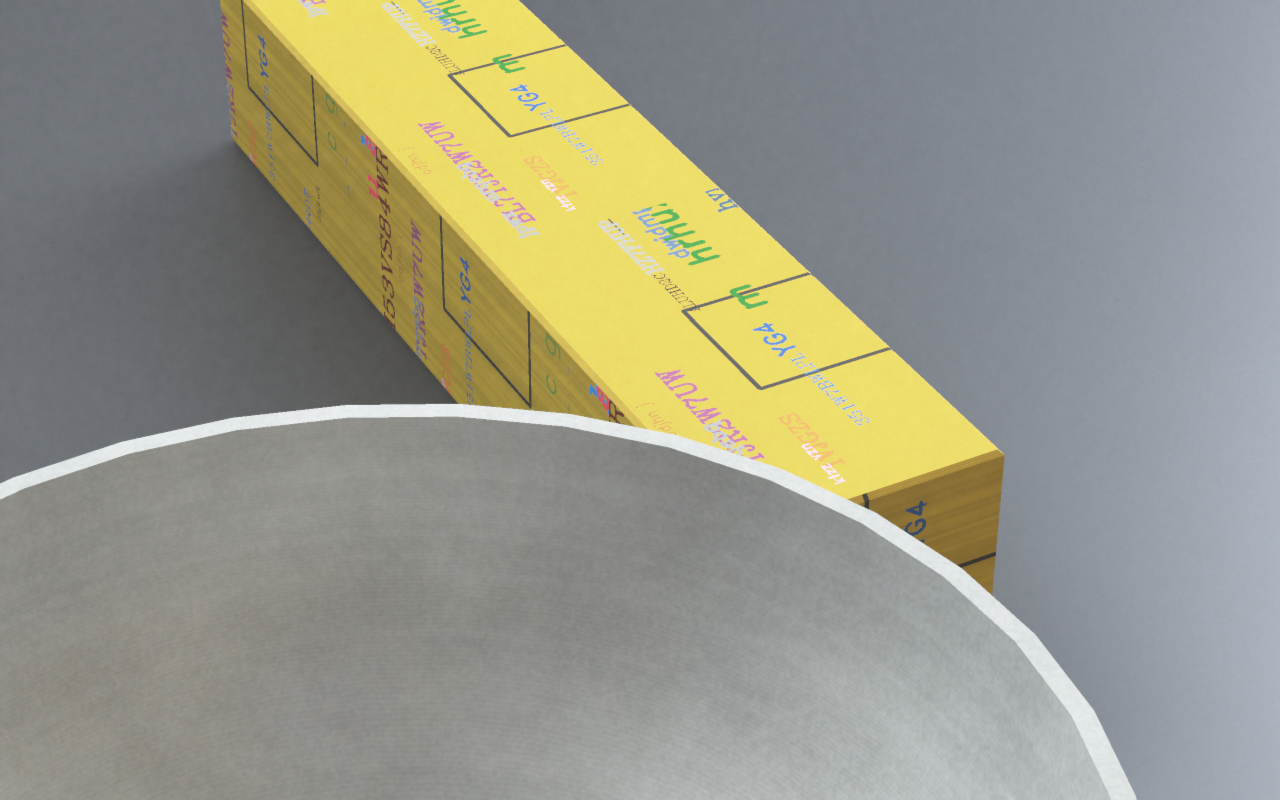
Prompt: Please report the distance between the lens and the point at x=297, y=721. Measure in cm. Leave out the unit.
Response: 44.0

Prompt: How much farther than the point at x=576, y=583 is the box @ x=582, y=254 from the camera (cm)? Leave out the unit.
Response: 7.1

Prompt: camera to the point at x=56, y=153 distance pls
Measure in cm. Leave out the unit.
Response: 60.7

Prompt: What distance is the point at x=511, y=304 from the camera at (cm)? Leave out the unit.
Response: 50.4

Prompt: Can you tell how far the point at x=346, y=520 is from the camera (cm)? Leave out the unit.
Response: 44.0

